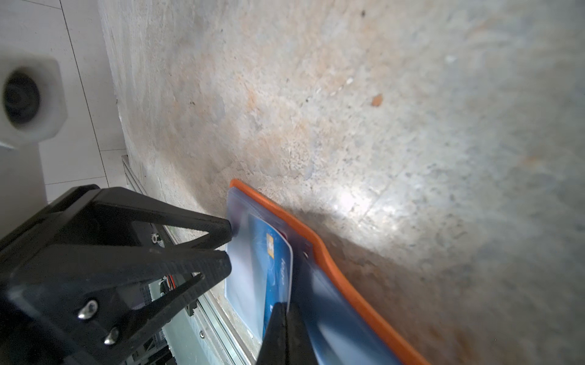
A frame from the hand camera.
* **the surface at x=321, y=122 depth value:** 3.3 inches
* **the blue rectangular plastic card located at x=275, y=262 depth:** 4.3 inches
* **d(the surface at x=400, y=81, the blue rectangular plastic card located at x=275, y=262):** 3.5 inches
